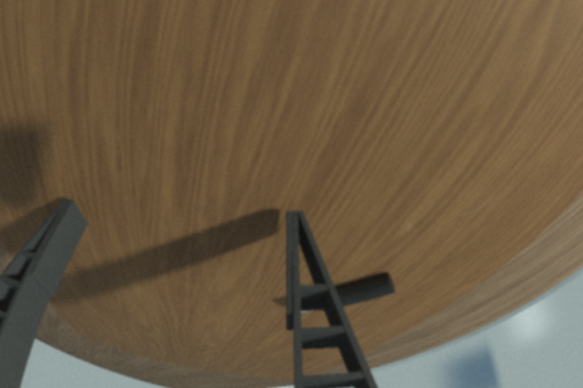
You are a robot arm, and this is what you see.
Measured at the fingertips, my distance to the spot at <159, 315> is thirteen centimetres.
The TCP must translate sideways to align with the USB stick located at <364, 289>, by eight centimetres to the right.
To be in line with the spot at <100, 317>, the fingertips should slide thirteen centimetres to the left.
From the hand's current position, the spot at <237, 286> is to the right.
